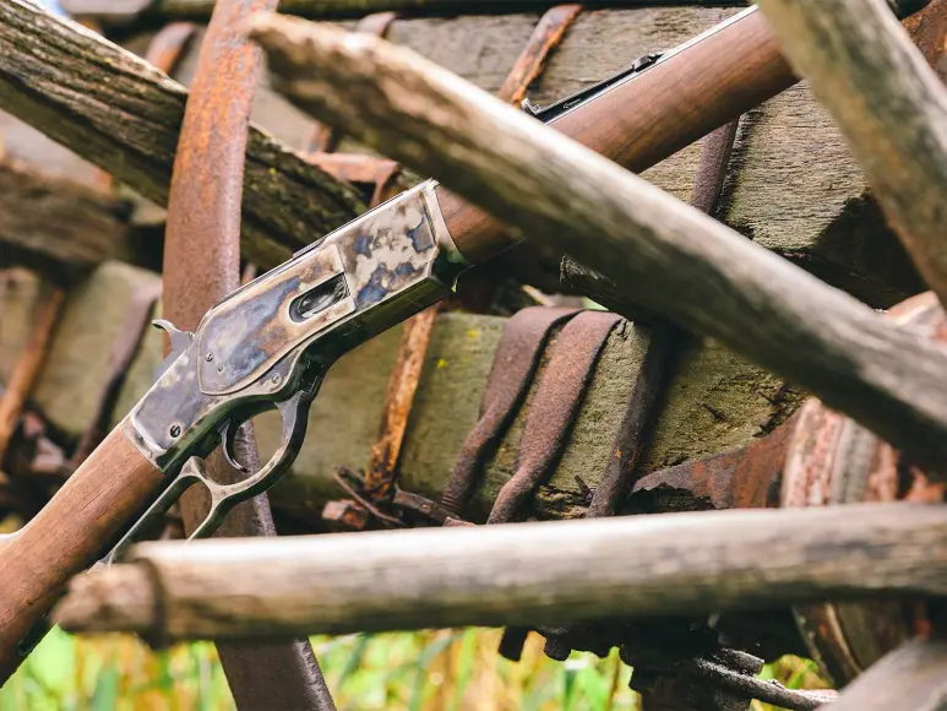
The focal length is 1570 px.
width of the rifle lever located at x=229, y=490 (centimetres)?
About 3.6 cm, judging by the image.

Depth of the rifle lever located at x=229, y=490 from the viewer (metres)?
Estimated at 0.859 m.

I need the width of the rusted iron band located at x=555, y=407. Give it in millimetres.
About 27 mm, judging by the image.

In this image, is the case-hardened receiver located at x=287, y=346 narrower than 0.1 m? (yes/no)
Yes.

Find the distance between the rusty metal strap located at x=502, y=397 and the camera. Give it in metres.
I'd estimate 0.955 m.

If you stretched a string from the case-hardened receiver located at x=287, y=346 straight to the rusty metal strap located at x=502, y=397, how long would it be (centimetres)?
That's roughly 17.8 cm.

